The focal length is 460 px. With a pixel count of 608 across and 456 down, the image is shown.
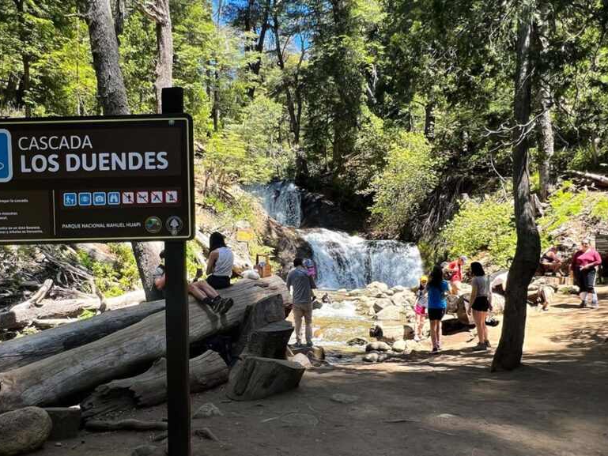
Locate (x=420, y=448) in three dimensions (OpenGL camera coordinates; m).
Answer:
(0.92, -1.77, -3.76)

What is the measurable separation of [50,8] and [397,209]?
57.3ft

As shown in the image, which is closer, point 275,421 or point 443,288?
point 275,421

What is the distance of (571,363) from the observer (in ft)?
24.2

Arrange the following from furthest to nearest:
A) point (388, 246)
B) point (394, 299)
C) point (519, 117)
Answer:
point (388, 246) → point (394, 299) → point (519, 117)

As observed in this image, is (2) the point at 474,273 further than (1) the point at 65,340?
Yes

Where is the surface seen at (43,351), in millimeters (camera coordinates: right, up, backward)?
(-2963, -1401, -5012)

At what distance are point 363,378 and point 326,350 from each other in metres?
4.03

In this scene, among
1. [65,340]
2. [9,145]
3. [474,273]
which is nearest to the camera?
[9,145]

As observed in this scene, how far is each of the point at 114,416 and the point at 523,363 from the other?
5.73m

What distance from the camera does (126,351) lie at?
189 inches

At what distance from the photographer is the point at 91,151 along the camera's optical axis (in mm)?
2685

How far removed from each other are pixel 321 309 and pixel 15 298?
357 inches

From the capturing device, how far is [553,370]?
6.85 meters

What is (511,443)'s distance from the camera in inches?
153

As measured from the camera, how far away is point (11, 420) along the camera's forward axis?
11.1 ft

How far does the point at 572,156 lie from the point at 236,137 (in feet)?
46.6

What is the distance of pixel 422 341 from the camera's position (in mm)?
10928

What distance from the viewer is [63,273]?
10932 mm

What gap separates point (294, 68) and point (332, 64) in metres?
5.45

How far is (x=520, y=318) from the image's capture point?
21.3 ft

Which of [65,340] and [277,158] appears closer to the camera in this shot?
[65,340]

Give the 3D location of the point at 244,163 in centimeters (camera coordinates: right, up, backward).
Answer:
(-290, 315, -2216)
